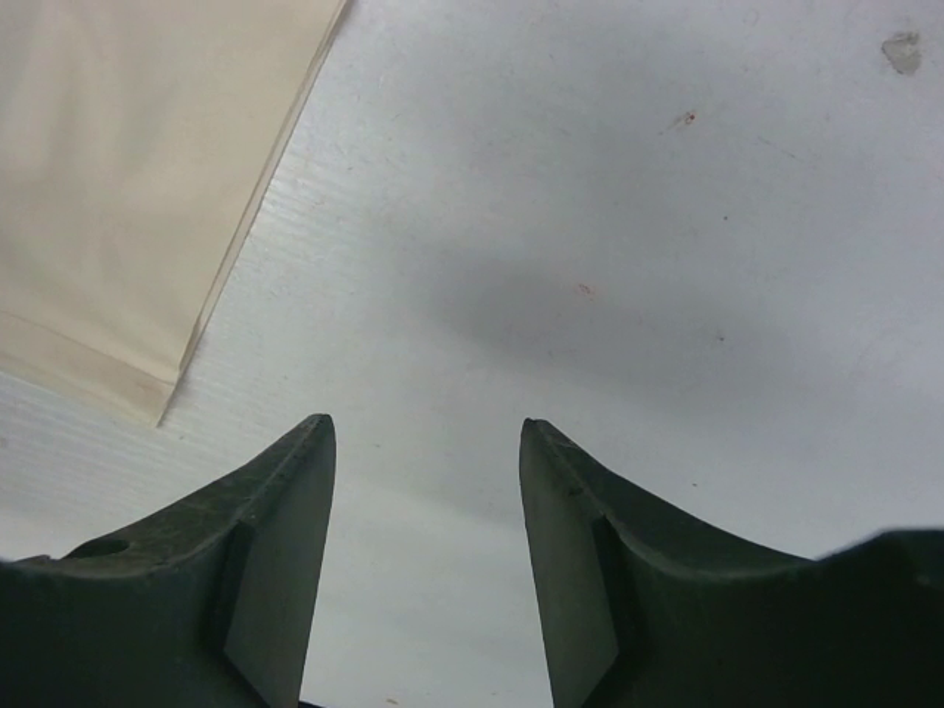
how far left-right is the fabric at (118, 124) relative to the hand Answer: Left by 0.082 meters
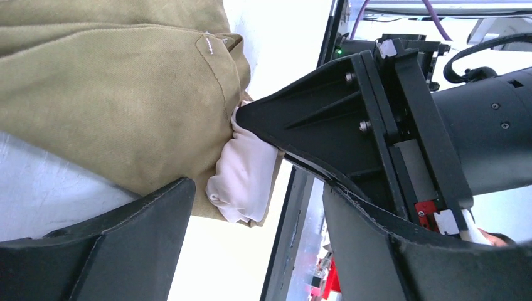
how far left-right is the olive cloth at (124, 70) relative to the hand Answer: Left by 0.049 meters
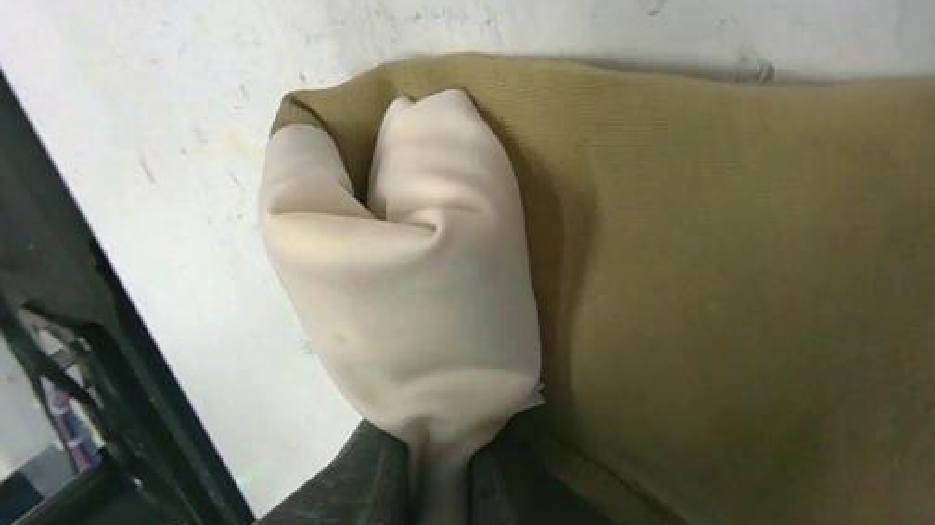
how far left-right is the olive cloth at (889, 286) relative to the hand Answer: Right by 0.044 meters
